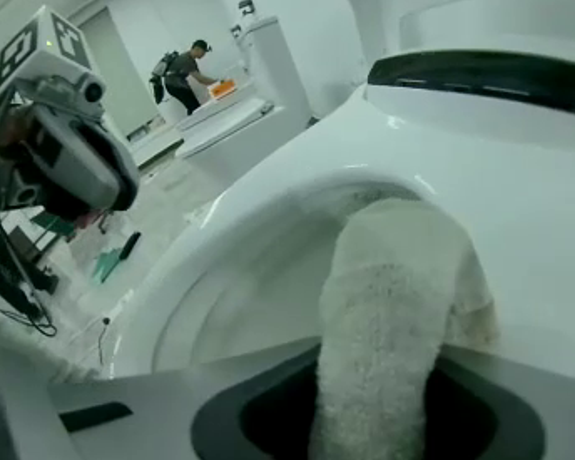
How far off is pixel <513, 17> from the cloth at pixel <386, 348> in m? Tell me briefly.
The distance is about 0.319 m.

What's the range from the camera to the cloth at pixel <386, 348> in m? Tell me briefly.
About 0.065 m.

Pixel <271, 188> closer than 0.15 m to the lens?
no

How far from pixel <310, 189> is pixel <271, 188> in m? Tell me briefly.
Somewhere around 0.049 m.

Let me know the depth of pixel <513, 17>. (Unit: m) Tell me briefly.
The depth is 0.134 m.

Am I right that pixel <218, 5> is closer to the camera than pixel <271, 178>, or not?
no

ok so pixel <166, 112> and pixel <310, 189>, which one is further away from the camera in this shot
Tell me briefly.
Looks like pixel <166, 112>.

